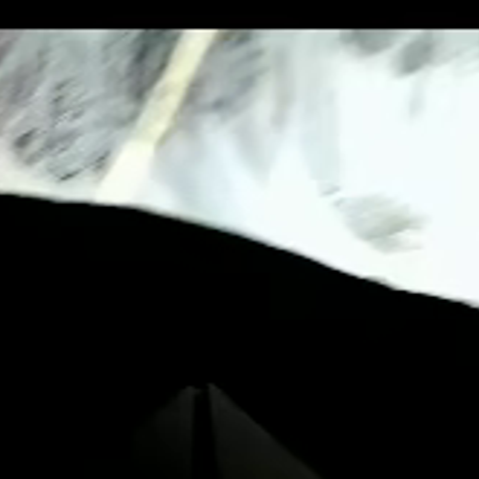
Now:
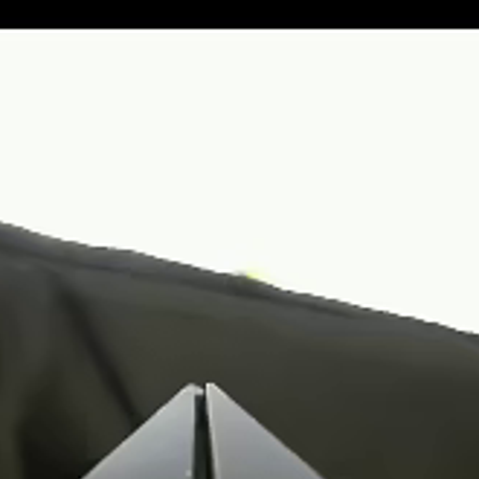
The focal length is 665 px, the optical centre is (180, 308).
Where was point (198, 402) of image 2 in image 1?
on the gripper
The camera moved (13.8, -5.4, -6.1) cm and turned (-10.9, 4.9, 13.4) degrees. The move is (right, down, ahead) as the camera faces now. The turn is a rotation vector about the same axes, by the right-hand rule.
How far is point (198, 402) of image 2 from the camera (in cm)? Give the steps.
Match in image 1: it moves with the camera, so can't triangulate
Depth ≈ 15.6 cm
